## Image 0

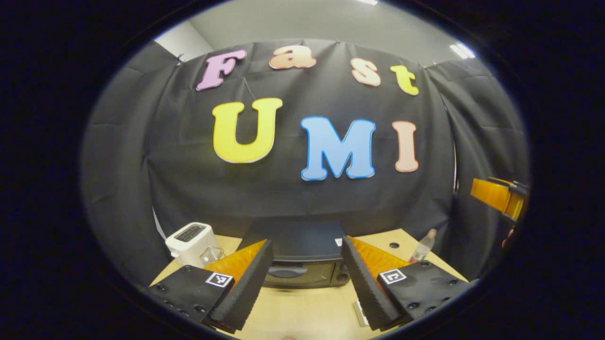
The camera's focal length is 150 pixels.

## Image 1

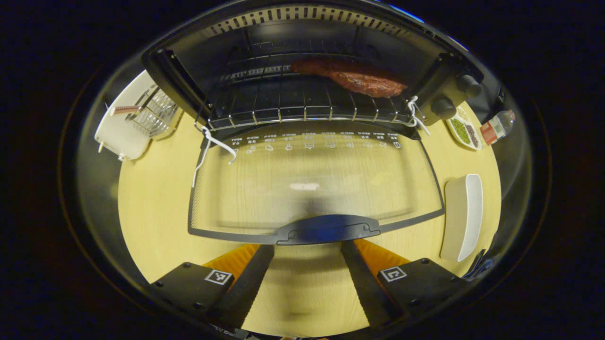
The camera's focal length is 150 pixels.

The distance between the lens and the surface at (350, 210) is 161 millimetres.
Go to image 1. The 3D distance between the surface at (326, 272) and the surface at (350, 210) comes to 92 millimetres.
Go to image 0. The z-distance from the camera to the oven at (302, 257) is 346 millimetres.
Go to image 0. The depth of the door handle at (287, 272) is 312 millimetres.
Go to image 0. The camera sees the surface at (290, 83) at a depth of 615 millimetres.
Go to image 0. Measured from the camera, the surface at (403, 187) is 700 millimetres away.
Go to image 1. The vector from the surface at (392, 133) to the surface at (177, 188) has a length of 352 millimetres.
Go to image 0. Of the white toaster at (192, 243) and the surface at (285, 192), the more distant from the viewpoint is the surface at (285, 192).
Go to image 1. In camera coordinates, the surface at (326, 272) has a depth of 143 millimetres.
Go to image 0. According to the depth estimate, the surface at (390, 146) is 671 millimetres from the camera.
